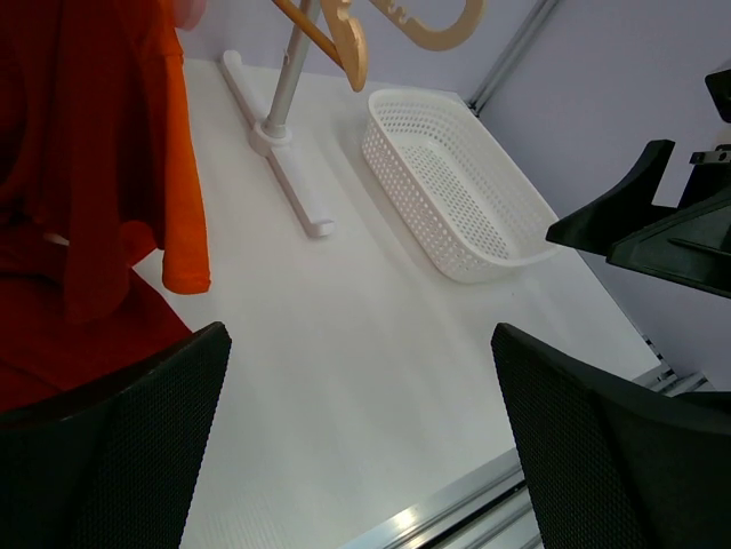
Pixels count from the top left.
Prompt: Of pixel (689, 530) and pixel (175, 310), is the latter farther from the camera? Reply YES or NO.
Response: YES.

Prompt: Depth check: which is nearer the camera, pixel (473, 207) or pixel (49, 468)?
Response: Pixel (49, 468).

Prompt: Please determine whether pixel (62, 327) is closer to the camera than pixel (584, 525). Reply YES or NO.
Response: NO.

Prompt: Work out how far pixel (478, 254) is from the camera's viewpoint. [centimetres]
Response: Roughly 56.8 cm from the viewpoint.

